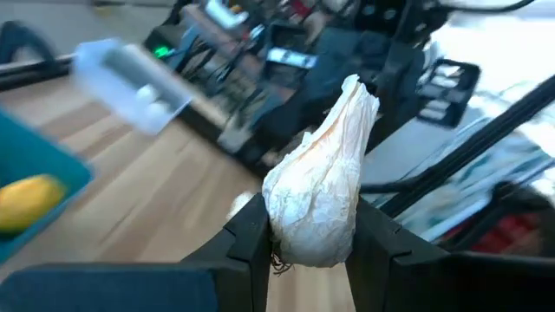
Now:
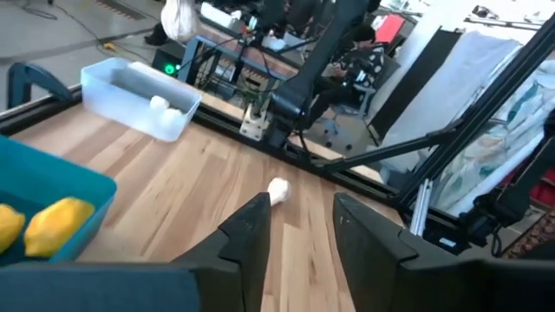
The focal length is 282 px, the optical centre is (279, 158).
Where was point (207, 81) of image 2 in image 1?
[196, 72]
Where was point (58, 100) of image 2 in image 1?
[43, 70]
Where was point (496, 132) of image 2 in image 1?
[450, 188]
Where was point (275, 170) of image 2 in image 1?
[246, 182]
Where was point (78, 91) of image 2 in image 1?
[67, 64]
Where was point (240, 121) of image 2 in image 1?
[221, 129]
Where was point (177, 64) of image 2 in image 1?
[171, 49]
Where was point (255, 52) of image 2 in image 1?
[251, 59]
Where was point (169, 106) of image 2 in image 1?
[157, 98]
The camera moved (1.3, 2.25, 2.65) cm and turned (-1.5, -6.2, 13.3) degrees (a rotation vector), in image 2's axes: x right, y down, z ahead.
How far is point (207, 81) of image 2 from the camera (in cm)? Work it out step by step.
Match in image 1: (196, 72)
Lens distortion: small
Corrected for the turn = (196, 72) rotated by (1.5, 6.2, -13.3) degrees = (210, 84)
Parallax in x = 210 - 207 = 3 px, too small to triangulate
Estimated depth: about 246.2 cm
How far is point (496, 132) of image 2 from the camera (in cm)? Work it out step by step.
Match in image 1: (450, 188)
Lens distortion: small
Corrected for the turn = (450, 188) rotated by (1.5, 6.2, -13.3) degrees = (496, 136)
Parallax in y = 136 - 132 = 4 px, too small to triangulate
Estimated depth: about 215.6 cm
